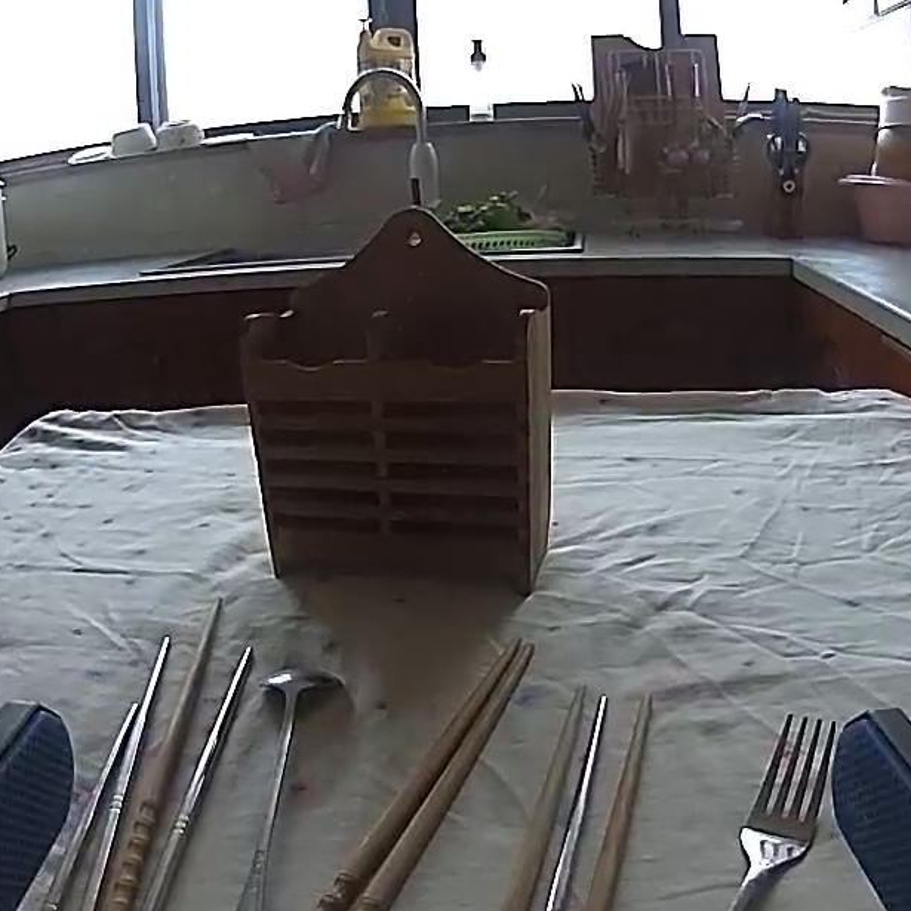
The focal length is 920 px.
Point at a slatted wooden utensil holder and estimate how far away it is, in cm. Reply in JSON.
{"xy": [399, 388], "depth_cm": 43.8}
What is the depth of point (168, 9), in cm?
214.6
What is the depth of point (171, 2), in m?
2.139
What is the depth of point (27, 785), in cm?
9.4
